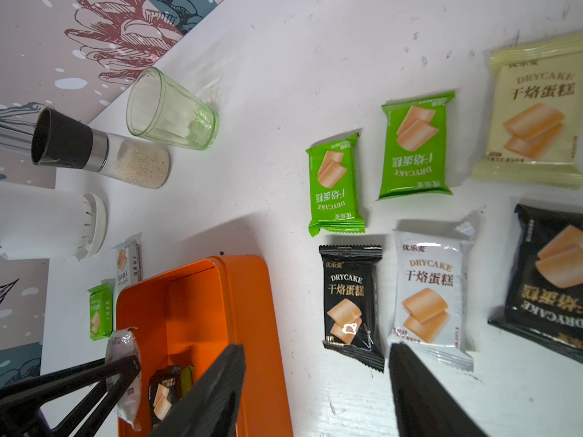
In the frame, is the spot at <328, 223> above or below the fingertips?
above
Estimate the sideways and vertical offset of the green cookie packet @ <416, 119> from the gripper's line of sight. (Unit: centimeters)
right: 7.7 centimetres and up: 6.6 centimetres
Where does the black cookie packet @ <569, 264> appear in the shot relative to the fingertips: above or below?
above
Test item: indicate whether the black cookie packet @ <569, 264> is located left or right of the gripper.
right
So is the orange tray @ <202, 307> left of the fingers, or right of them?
left
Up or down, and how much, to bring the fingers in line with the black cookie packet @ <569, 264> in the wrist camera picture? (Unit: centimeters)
up: 0.3 centimetres
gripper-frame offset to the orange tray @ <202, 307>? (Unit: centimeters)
left: 13.6 centimetres, down: 13.7 centimetres and forward: 15.7 centimetres
